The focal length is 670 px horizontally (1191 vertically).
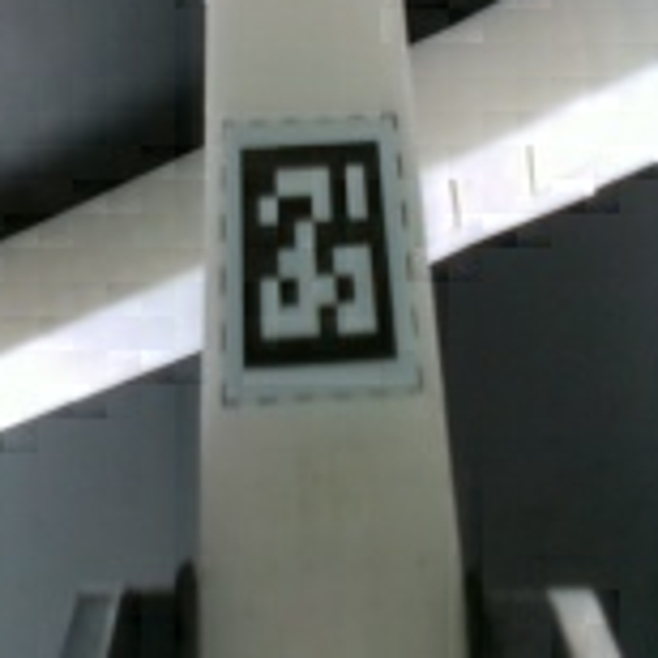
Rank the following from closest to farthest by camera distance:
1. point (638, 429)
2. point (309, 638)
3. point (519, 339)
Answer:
point (309, 638), point (519, 339), point (638, 429)

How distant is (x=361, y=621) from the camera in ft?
0.243

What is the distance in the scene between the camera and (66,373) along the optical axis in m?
0.213

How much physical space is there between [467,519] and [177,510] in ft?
0.445

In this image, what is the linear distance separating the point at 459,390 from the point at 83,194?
0.152 m

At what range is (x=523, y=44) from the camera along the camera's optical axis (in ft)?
0.611

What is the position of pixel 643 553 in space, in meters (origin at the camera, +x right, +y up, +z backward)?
(0.152, -0.061, -0.344)

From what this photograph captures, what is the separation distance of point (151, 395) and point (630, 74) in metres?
0.184

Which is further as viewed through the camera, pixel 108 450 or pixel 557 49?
pixel 108 450

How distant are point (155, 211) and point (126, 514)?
0.129 metres

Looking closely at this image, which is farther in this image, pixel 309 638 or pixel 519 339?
pixel 519 339

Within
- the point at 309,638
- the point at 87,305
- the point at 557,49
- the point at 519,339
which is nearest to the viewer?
the point at 309,638

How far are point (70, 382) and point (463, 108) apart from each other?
132 mm

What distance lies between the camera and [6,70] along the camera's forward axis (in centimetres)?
19.6

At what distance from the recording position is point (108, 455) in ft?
0.948

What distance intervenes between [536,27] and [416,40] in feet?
0.109

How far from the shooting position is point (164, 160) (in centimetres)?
21.5

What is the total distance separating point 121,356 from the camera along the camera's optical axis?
210 mm

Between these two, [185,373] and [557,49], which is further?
[185,373]

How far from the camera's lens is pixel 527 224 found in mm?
237

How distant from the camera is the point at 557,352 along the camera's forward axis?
27.0 centimetres

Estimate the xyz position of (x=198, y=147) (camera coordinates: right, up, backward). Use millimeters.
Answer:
(-42, 33, -213)

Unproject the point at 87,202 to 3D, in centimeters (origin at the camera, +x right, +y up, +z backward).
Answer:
(-8.1, 2.4, -22.2)
